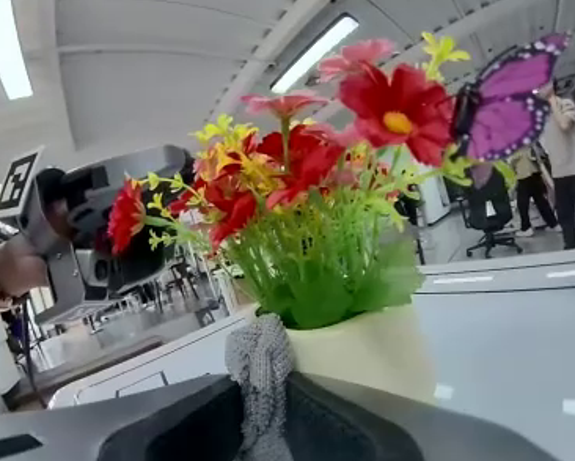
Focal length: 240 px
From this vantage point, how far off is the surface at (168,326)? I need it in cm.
301.0 cm
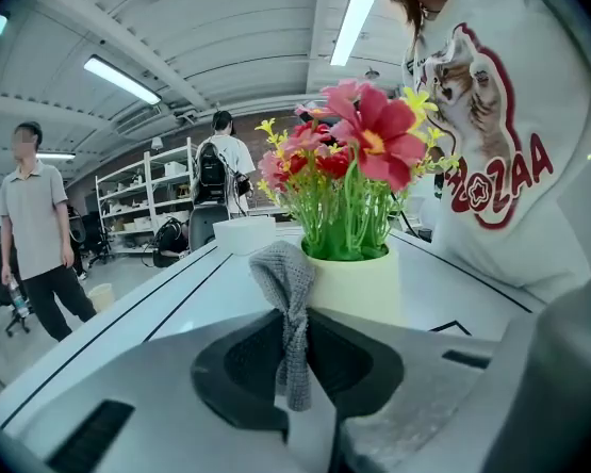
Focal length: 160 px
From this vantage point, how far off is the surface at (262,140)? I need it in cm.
273.4 cm
